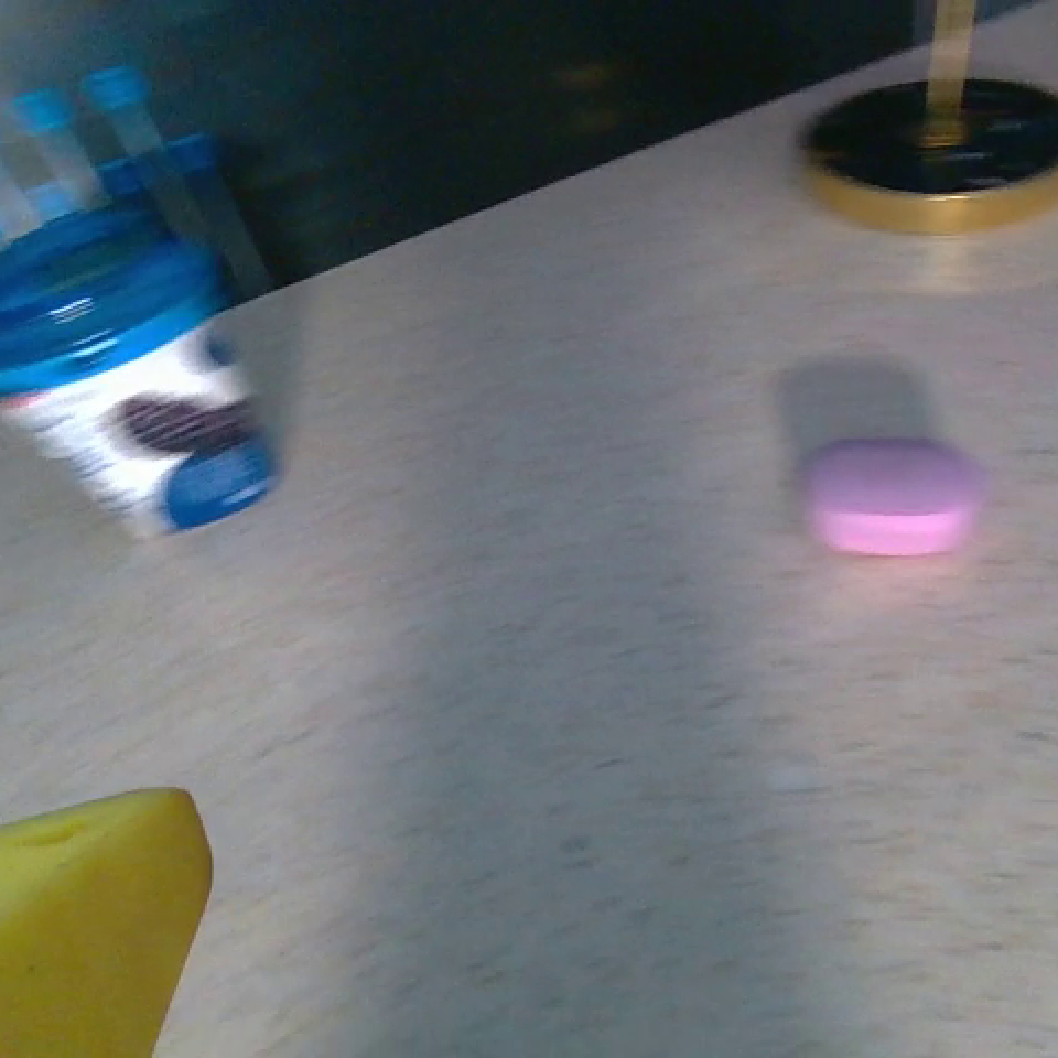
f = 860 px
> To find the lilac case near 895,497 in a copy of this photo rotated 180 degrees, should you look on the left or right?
left
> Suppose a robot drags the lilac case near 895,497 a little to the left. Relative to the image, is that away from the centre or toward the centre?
toward the centre
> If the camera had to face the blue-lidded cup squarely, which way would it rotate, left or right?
left
